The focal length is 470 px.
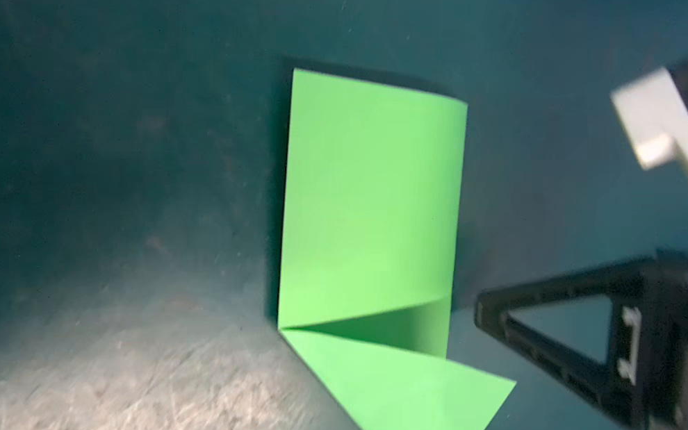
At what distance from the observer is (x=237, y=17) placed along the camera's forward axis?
16.8 cm

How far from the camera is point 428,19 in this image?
22.2cm

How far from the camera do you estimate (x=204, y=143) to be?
0.167 metres

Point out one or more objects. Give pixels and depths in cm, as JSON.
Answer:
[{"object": "paper", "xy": [367, 206], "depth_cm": 21.2}]

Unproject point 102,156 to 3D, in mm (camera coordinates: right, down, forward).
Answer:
(-80, -18, 147)

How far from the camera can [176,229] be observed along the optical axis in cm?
16.4

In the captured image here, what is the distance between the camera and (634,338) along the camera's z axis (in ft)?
0.651

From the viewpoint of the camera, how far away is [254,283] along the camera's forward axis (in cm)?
18.4

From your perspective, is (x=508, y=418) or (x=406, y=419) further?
(x=508, y=418)

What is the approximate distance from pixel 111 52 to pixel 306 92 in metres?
0.074

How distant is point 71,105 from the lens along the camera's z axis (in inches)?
5.53

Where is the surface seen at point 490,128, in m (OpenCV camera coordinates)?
(0.078, -0.044, 0.255)

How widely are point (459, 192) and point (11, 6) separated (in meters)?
0.200

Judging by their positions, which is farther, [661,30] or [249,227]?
[661,30]

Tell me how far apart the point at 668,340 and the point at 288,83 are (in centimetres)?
17.6

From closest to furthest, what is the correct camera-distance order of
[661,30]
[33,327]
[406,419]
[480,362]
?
[33,327] < [406,419] < [480,362] < [661,30]

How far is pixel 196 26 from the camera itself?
160 mm

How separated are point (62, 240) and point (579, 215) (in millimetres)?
295
